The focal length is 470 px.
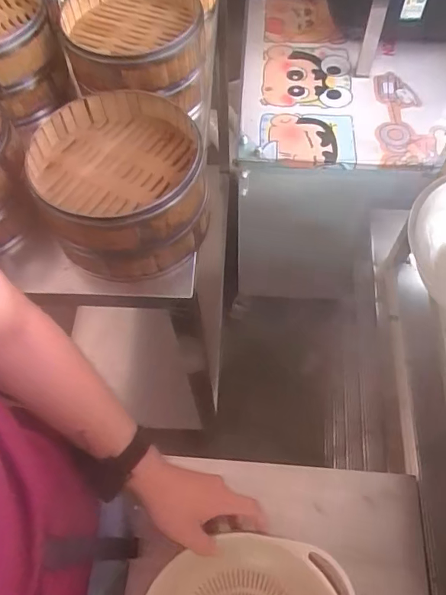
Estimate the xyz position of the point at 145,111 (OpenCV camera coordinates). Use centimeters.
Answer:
(-10.7, -25.7, 64.4)

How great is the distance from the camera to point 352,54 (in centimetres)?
108.7

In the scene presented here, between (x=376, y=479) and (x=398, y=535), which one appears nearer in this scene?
(x=376, y=479)

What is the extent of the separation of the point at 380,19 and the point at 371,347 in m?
0.849

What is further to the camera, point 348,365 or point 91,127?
point 348,365

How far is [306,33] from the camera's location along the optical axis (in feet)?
3.708

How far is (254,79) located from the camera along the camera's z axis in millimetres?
1138

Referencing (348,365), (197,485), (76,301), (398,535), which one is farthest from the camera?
(348,365)

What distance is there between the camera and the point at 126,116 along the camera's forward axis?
657mm

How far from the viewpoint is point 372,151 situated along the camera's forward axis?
0.947m

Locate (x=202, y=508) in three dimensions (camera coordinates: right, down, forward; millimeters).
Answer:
(-23, 240, 529)

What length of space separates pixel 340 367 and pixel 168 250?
985 mm

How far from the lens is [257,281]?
153.1 centimetres

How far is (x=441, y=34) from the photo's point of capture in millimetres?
1163

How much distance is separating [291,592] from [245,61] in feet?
3.734

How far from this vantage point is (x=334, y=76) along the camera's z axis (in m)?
1.068

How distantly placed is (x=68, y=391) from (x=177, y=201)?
0.793 ft

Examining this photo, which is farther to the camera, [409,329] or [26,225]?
[409,329]

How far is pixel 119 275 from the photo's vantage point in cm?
61.9

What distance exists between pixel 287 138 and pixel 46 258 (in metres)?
0.558

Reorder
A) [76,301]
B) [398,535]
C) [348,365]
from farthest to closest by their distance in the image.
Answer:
[348,365] → [398,535] → [76,301]

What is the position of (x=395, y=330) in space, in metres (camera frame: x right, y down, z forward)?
(0.311, 0.060, 0.840)

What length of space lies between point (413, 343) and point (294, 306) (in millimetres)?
569
